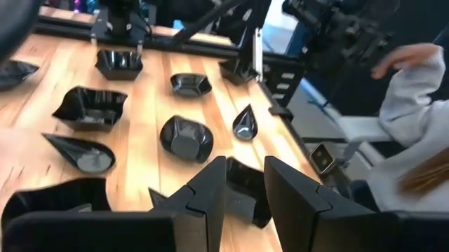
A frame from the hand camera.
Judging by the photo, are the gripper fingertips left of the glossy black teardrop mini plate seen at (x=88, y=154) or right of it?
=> right
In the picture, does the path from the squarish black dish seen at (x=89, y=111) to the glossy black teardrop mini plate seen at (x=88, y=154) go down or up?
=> down
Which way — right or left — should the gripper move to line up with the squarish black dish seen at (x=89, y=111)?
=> left
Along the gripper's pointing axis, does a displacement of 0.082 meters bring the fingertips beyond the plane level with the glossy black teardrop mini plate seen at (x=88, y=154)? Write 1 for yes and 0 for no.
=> 0
